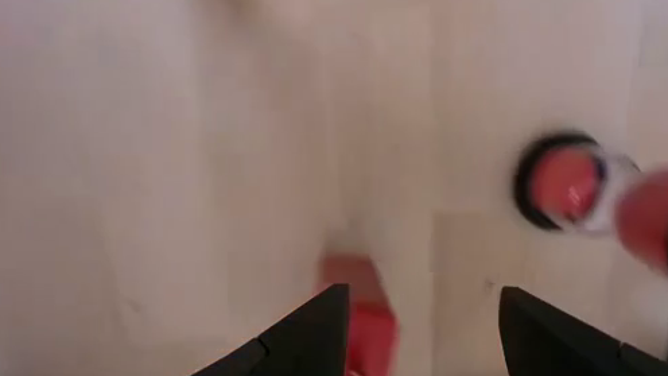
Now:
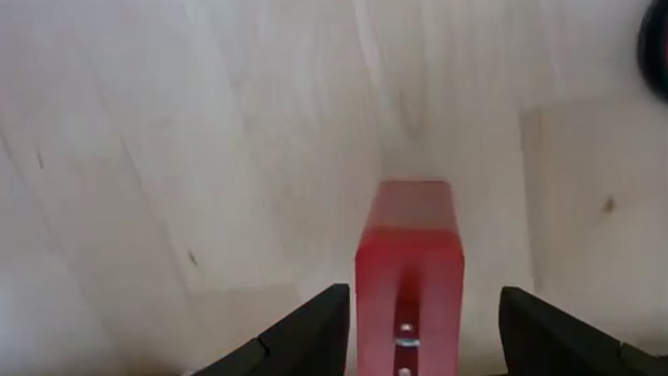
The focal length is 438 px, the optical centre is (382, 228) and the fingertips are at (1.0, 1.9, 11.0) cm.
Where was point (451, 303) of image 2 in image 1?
[380, 360]
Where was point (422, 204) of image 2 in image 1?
[357, 278]
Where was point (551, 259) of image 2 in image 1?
[447, 326]
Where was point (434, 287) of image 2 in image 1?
[371, 346]
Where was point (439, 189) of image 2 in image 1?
[368, 267]
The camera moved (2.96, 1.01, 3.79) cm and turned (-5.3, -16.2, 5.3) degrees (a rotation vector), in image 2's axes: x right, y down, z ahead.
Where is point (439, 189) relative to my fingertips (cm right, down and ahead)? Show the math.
Same point in image 1: (368, 267)
Lens distortion: small
Corrected for the turn = (368, 267) rotated by (5.3, 16.2, -5.3) degrees = (496, 222)
Shift in x = 496 - 439 = 57 px
Pixels from centre = 496 - 382 = 114 px
Depth = (focal length * move right - pixels from centre * move ahead) / shift = (438 * 2.96 - 114 * 3.79) / 57 = (1296.48 - 432.06) / 57 = 864.42 / 57 = 15.2 cm
Right of the camera = (x - centre x) * depth / focal length = (439 - 382) * 15.2 / 438 = 2.0 cm
Down from the camera = (y - centre y) * depth / focal length = (189 - 228) * 15.2 / 438 = -1.4 cm
From the fingertips = (right, down, depth) - fingertips = (2.0, -1.4, 15.2) - (1.0, 1.9, 11.0) = (1.0, -3.3, 4.2) cm
Would closing now pinch that exact spot? no
